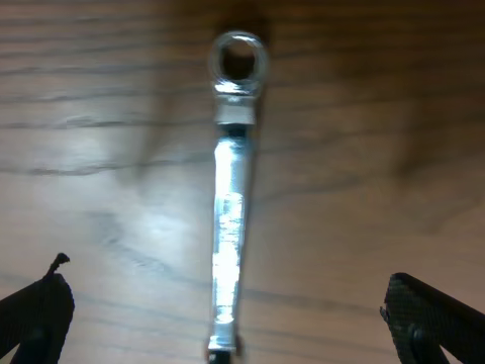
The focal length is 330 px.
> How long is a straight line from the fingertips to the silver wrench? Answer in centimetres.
I'd put it at 6.1 cm.
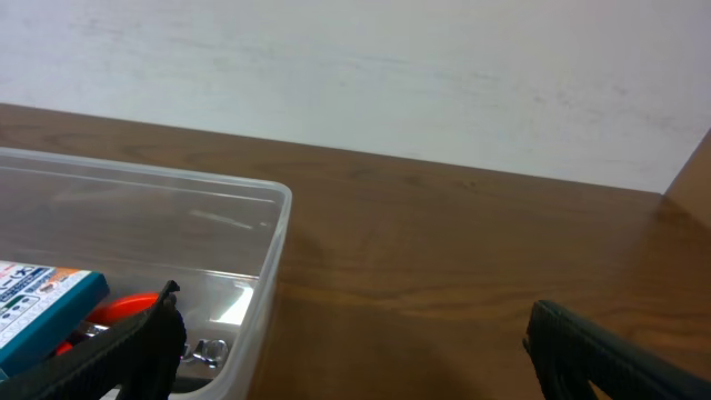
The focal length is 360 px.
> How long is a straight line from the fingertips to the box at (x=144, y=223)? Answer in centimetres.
I'd put it at 28.1 cm.
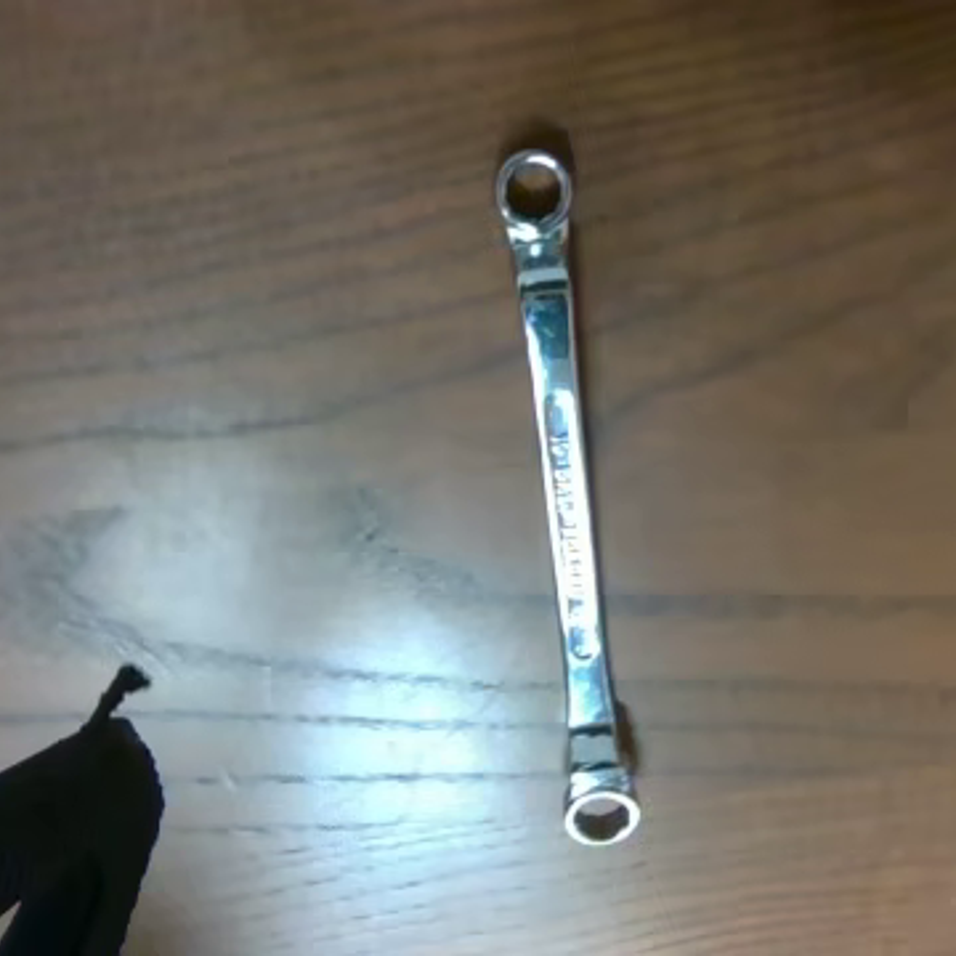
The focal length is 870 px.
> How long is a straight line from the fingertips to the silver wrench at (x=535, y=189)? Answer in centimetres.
I'd put it at 12.4 cm.
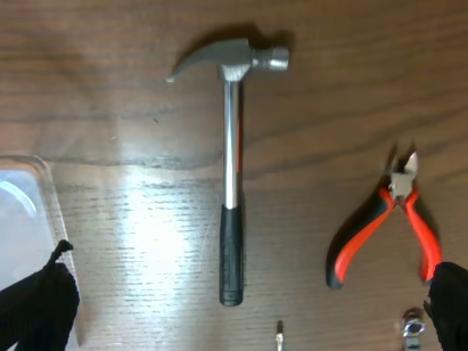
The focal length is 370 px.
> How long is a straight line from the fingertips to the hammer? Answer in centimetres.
I'd put it at 13.6 cm.
